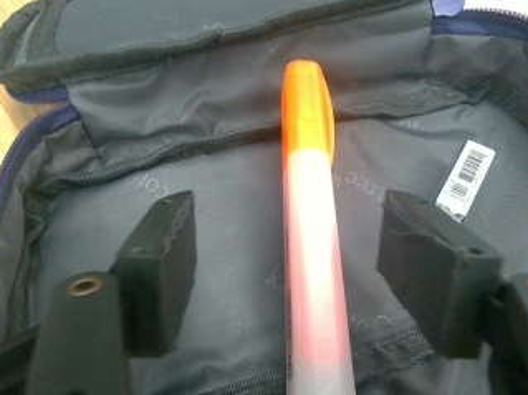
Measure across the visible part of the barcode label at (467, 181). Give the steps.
Actual size ≈ 1.0 cm
Edges: (450, 172), (479, 187)
Apparent size = √((479 − 450)² + (187 − 172)²) = 33 px
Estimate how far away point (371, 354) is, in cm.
10.9
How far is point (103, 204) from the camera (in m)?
0.139
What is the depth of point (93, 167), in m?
0.147
